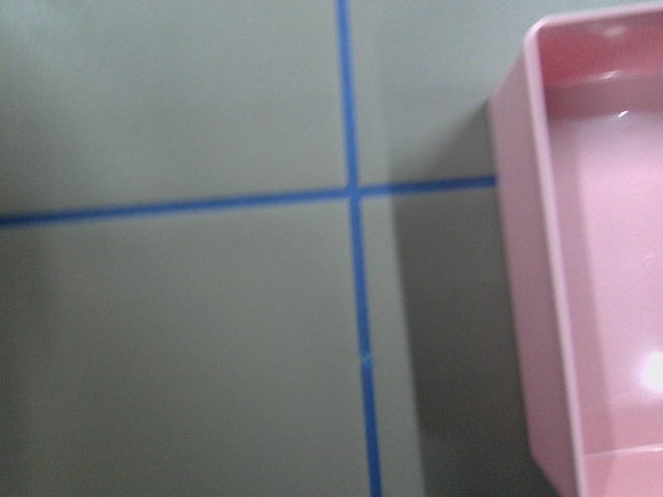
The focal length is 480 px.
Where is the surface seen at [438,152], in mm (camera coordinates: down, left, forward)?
(-79, -86, 388)

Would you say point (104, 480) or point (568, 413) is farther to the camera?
point (104, 480)

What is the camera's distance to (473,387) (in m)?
0.39

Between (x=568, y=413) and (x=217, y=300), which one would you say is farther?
(x=217, y=300)

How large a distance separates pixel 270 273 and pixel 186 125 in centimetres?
13.7

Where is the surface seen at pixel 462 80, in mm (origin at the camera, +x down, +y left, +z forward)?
(-138, -105, 388)

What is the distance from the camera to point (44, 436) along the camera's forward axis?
0.38m

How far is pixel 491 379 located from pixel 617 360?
10.2 centimetres

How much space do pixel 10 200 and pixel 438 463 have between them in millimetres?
403

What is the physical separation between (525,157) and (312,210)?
16.3 cm

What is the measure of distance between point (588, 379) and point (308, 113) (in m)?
0.31

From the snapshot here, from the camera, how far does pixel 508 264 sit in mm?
386

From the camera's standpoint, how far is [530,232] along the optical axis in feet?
1.12

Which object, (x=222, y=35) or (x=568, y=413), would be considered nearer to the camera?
(x=568, y=413)

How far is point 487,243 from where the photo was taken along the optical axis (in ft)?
1.27

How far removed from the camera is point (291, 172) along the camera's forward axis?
15.26 inches

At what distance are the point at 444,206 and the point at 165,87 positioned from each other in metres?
0.24

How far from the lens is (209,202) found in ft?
1.27

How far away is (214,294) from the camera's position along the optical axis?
1.266ft

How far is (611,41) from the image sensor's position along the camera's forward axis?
346 millimetres

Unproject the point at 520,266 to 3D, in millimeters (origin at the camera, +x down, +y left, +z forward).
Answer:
(12, -144, 369)
